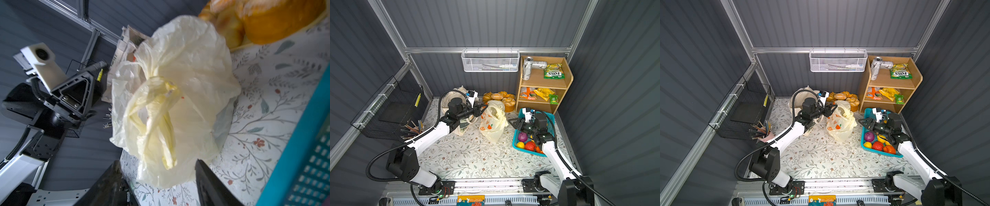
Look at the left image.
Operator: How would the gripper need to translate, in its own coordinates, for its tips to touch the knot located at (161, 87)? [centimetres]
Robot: 0.4 centimeters to the right, 3.9 centimeters up and 6.6 centimeters forward.
